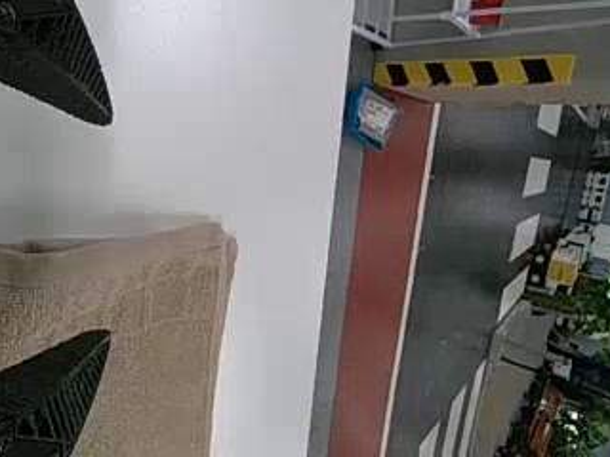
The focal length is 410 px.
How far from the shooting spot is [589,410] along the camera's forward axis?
1129.3cm

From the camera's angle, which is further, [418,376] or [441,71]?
[418,376]

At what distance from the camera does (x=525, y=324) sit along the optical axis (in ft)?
25.486

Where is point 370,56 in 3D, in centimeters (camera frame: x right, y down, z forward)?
(30.3, -80.7, 194.7)

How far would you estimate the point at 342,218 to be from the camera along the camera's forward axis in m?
2.036

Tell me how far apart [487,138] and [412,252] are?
1.652 m

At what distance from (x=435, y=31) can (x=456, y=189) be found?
1911 mm

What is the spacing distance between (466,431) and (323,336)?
4.991 m

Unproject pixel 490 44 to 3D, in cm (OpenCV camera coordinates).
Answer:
(72.6, -72.4, 166.5)

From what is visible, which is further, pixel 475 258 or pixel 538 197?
pixel 538 197

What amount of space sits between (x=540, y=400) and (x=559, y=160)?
23.707ft

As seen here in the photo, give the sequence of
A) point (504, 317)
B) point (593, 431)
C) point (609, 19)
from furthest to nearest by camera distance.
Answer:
point (593, 431), point (504, 317), point (609, 19)

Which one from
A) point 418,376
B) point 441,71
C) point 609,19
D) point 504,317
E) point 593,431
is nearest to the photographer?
point 609,19

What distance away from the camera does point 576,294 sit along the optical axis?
8075 millimetres

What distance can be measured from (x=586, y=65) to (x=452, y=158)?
1.688m

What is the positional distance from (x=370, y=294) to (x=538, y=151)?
16.577ft

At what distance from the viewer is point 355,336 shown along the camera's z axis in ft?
8.019

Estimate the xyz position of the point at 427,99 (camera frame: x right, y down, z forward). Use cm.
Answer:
(73.9, -78.1, 255.5)

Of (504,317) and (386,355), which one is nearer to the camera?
(386,355)

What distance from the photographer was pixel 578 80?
160.2 cm

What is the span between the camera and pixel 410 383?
3522mm

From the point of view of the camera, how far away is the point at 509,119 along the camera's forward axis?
14.713 feet

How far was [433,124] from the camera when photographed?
9.058 feet
